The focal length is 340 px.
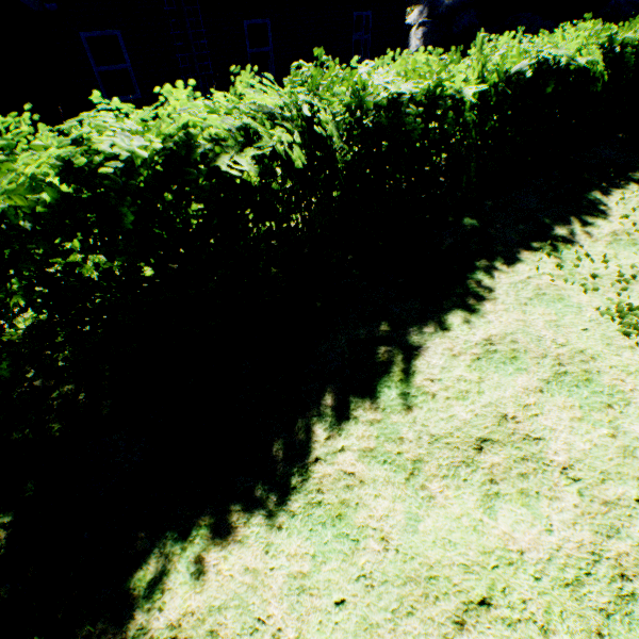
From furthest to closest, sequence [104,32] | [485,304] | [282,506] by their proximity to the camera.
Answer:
1. [104,32]
2. [485,304]
3. [282,506]

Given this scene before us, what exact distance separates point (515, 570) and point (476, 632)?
552 millimetres

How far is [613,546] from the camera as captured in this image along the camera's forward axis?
267 cm

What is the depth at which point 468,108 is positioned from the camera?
5309 mm

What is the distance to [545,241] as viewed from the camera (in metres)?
5.79

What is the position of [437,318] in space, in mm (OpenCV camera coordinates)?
(1511, 0, 4391)

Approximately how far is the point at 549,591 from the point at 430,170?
5.35 metres

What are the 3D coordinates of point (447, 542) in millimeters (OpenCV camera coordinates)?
(1062, 1848, 2793)

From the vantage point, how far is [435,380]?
3772 millimetres

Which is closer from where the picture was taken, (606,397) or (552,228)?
(606,397)

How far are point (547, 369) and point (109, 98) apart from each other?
12914 mm

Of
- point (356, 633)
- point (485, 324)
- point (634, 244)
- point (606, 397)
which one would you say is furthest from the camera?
point (634, 244)

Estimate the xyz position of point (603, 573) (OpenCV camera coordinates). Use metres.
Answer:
(2.15, 1.93, 2.57)

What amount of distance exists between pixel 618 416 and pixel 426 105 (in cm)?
429

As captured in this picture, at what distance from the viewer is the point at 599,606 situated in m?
2.45

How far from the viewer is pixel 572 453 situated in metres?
3.15

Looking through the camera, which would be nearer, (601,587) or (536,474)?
(601,587)

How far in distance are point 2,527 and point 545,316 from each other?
611 cm

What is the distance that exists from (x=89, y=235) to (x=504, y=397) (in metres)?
4.24

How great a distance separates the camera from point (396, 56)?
5.90 m

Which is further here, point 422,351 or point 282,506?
point 422,351

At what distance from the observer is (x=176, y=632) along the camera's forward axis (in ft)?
7.87

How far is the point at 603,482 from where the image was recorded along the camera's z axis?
9.74ft
